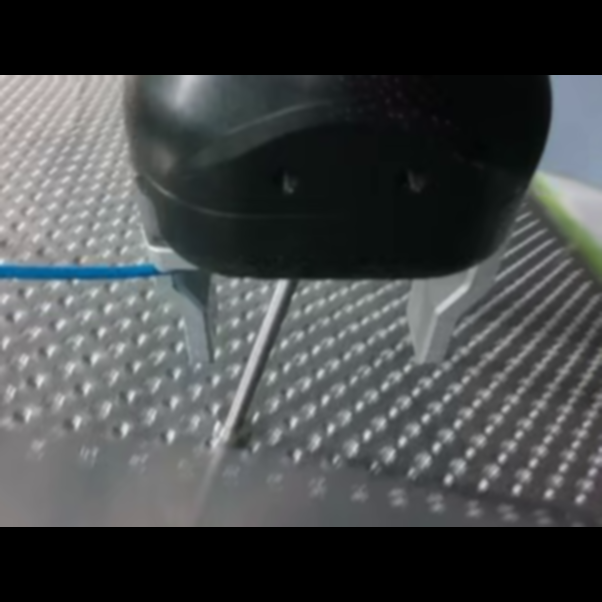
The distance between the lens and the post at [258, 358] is 23.8 cm.
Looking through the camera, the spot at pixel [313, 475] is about 26.1 cm away.
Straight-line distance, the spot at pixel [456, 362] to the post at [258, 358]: 18.3 cm.
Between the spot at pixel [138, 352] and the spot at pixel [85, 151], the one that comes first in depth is the spot at pixel [138, 352].
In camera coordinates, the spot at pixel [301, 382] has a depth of 31.0 cm.
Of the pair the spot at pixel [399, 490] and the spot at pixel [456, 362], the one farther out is the spot at pixel [456, 362].
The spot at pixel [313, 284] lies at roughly 39.3 cm from the camera.
